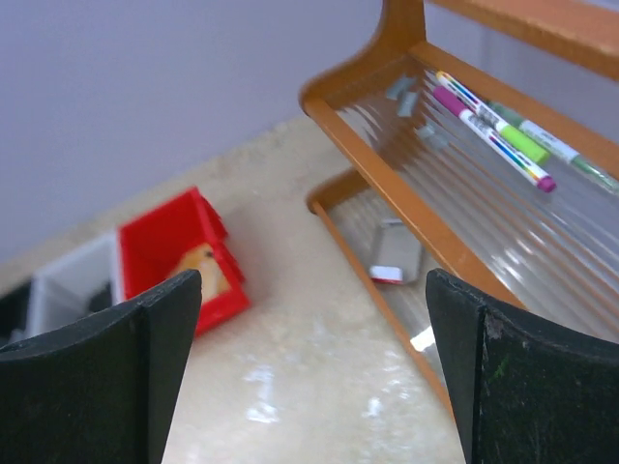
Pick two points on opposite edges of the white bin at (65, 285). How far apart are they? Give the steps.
Physical span ~ 12.6 cm
Edges: (29, 303), (120, 264)
Span in pixels = sqrt((120 - 29)**2 + (303 - 264)**2) = 99 px
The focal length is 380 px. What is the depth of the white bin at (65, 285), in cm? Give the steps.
Distance from the camera = focal length * physical span / span in pixels = 380 * 12.6 / 99 = 48.4 cm
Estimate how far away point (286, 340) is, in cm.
41.4
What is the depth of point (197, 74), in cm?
57.5
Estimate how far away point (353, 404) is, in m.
0.356
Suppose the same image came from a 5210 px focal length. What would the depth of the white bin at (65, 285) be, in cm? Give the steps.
Distance from the camera = focal length * physical span / span in pixels = 5210 * 12.6 / 99 = 663.1 cm
